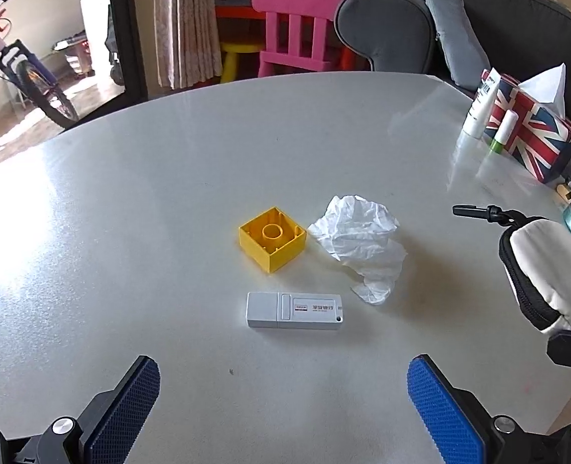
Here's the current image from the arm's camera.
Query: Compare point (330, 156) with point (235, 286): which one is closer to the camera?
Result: point (235, 286)
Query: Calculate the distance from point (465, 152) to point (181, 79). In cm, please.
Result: 118.7 centimetres
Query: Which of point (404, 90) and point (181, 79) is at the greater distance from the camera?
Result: point (181, 79)
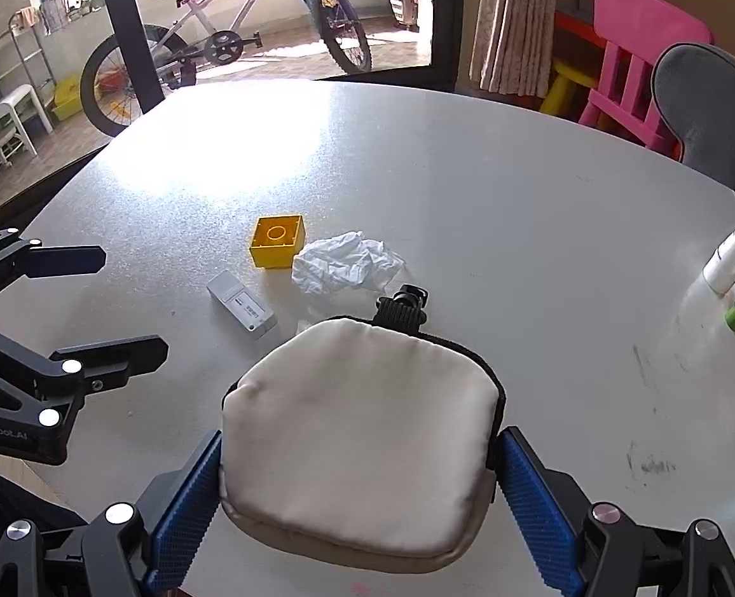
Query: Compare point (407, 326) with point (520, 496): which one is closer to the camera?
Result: point (520, 496)
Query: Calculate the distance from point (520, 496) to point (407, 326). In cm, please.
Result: 6.7 centimetres
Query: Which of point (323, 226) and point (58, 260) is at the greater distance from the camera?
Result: point (323, 226)
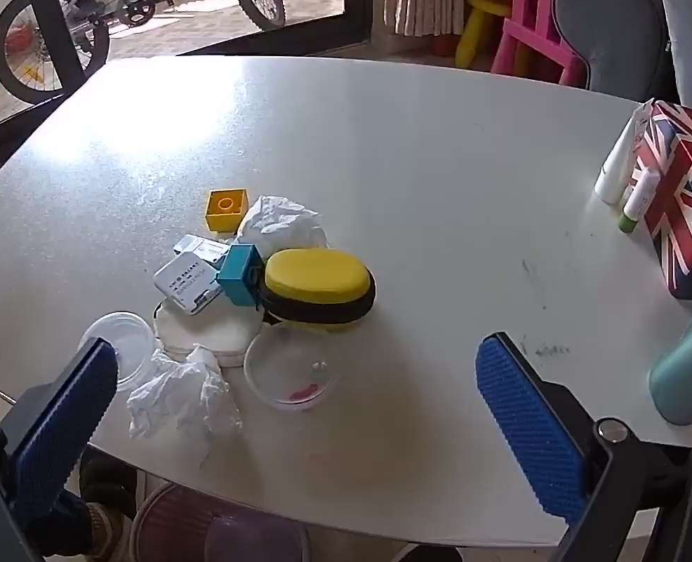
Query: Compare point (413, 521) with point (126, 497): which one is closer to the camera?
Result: point (413, 521)
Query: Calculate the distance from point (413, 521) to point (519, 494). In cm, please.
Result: 6.8 centimetres
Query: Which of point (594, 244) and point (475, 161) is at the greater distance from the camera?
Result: point (475, 161)
